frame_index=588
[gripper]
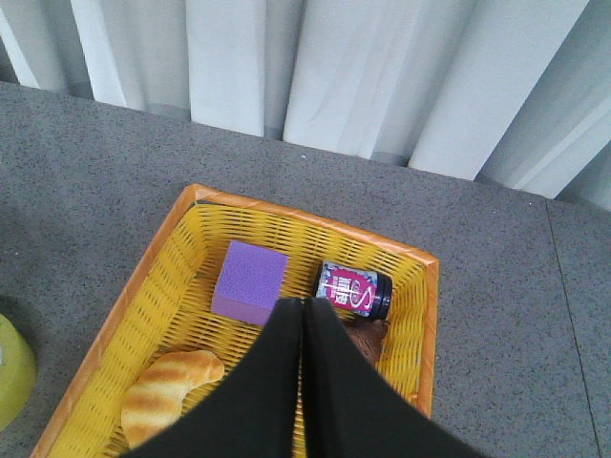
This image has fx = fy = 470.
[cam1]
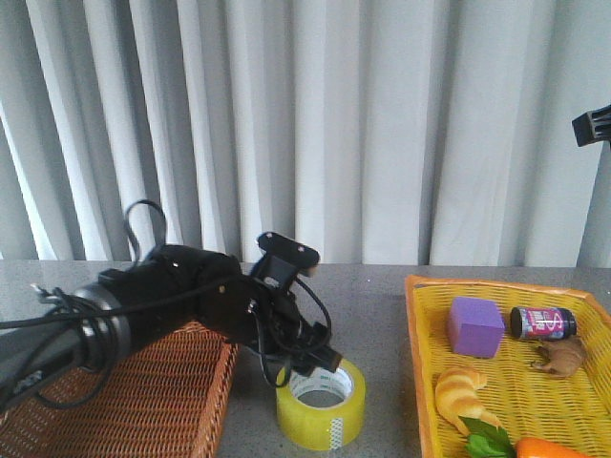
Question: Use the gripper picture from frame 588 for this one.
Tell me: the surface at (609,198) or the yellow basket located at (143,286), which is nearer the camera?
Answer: Looking at the surface at (609,198) and the yellow basket located at (143,286), what sits nearer the lens is the yellow basket located at (143,286).

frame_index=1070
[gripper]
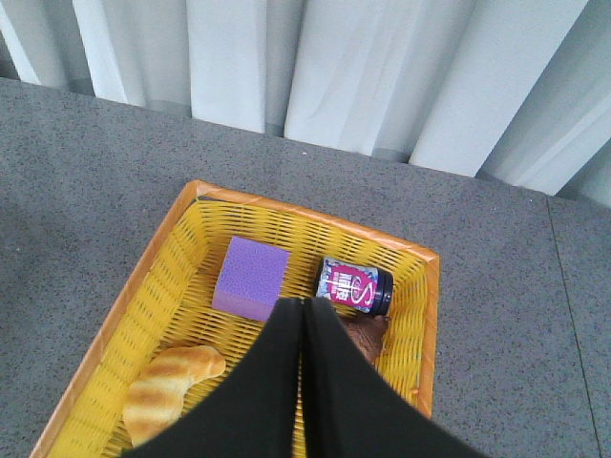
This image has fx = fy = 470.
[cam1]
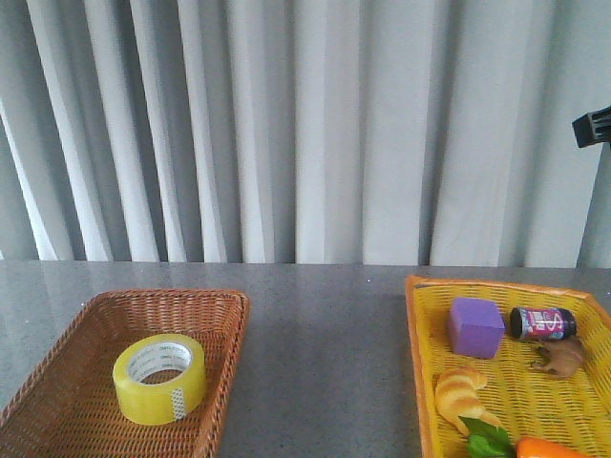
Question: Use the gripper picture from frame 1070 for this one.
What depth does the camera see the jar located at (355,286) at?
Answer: The distance from the camera to the jar located at (355,286) is 487 millimeters.

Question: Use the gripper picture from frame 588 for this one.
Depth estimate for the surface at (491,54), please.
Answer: As far as I can tell, the surface at (491,54) is 502 millimeters from the camera.

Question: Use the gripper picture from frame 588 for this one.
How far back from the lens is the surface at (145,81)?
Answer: The z-distance from the camera to the surface at (145,81) is 643 millimeters.

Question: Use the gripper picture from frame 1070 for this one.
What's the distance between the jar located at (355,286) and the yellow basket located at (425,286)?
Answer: The distance separating the jar located at (355,286) and the yellow basket located at (425,286) is roughly 74 millimeters.

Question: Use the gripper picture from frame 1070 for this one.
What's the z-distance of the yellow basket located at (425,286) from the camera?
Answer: The yellow basket located at (425,286) is at a depth of 493 millimeters.

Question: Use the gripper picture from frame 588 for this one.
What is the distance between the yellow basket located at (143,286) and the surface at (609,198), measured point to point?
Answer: Measured point to point, the yellow basket located at (143,286) and the surface at (609,198) are 632 millimeters apart.

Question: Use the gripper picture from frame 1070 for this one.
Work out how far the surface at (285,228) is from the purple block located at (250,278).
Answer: The surface at (285,228) and the purple block located at (250,278) sit about 85 millimeters from each other.

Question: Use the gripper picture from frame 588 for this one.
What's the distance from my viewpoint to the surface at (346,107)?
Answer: The camera sees the surface at (346,107) at a depth of 590 millimeters.

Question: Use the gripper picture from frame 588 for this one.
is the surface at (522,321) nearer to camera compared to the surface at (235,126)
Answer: yep

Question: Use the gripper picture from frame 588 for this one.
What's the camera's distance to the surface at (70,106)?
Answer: The distance from the camera to the surface at (70,106) is 626 millimeters.

